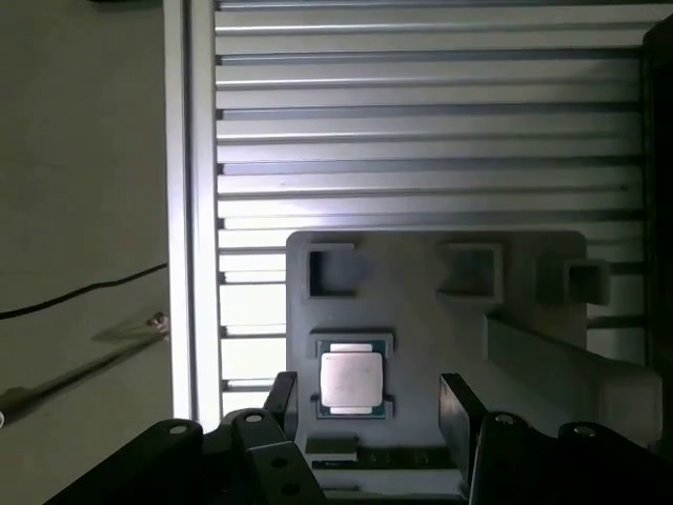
In three-dimensional space, how far apart are the spot at pixel x=128, y=53 and the cpu @ x=349, y=380 in cm?
=> 117.5 cm
Of the spot at pixel x=158, y=100 and the cpu @ x=349, y=380, which is a longer way from the camera?
=> the spot at pixel x=158, y=100
the depth at the spot at pixel x=28, y=72 in cm?
=> 109.8 cm
What distance is the spot at pixel x=128, y=53 from the camera at in cm?
=> 109.8 cm
Could you work out the distance between the spot at pixel x=72, y=216 and the spot at pixel x=28, y=72 in cm?
=> 40.1 cm
